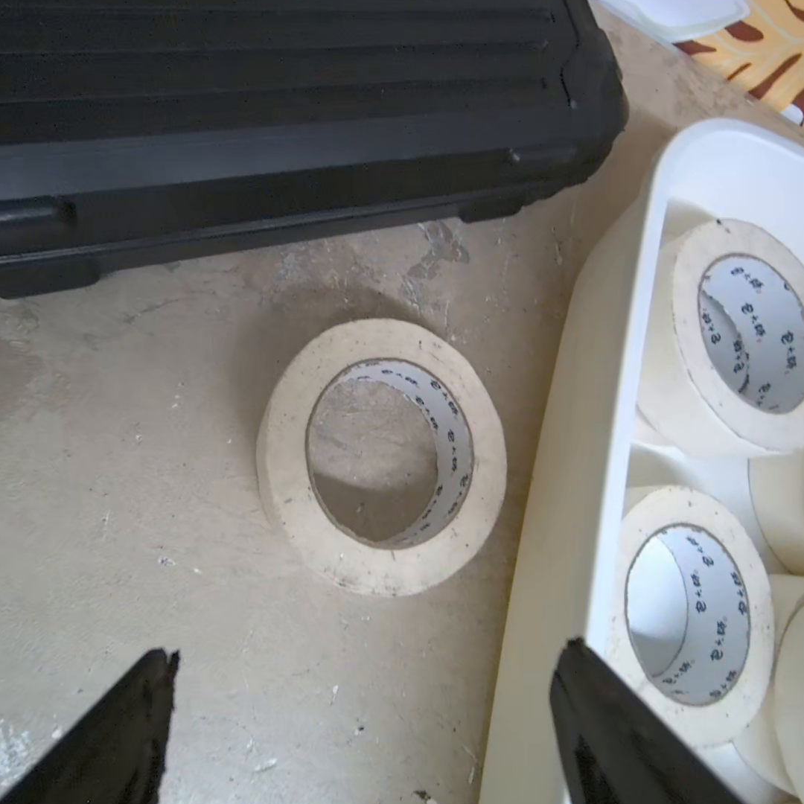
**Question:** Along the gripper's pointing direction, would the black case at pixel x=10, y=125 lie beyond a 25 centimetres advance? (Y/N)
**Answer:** N

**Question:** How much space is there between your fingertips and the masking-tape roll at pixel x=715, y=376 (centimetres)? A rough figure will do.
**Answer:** 22

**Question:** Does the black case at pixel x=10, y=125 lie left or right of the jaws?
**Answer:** left

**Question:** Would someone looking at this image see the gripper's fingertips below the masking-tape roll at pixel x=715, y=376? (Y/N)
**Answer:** Y

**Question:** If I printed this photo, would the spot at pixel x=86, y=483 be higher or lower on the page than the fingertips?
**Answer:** higher

